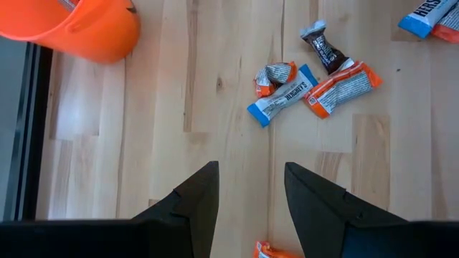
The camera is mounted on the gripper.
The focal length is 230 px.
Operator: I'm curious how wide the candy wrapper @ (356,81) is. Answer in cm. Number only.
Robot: 3.5
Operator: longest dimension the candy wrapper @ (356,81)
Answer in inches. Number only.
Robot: 3.3
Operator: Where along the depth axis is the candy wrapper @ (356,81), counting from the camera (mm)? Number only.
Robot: 274
